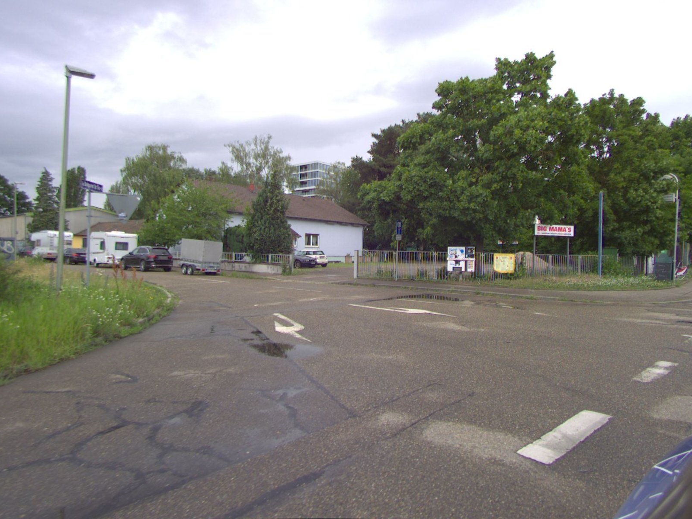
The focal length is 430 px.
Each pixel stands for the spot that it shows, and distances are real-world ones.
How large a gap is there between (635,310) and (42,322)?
1358cm

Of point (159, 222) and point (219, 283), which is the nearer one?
point (219, 283)

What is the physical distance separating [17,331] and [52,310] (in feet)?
3.43

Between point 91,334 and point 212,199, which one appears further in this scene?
point 212,199

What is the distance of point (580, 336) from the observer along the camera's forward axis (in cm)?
807

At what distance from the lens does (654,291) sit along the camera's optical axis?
16.0 m

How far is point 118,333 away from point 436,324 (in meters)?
6.19

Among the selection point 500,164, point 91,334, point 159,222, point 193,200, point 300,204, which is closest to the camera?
point 91,334

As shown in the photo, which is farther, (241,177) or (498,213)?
(241,177)

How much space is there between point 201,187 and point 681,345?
30.8 m

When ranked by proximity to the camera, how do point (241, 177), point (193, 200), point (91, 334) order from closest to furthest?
point (91, 334), point (193, 200), point (241, 177)

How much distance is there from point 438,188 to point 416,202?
8.03 ft

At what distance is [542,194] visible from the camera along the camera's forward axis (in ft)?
69.2

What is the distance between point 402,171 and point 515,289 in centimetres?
664

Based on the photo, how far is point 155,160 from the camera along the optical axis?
73.0m

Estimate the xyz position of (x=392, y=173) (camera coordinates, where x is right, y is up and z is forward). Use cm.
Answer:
(234, 418, 2189)

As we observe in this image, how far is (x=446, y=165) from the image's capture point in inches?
807

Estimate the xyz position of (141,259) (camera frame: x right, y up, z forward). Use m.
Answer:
(-13.20, 0.00, 27.03)

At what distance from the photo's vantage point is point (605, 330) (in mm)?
8651

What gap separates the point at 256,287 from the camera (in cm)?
1752

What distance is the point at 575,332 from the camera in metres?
8.43

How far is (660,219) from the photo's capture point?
2104 centimetres

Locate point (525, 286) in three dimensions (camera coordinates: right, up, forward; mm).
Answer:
(6836, -1008, 16840)
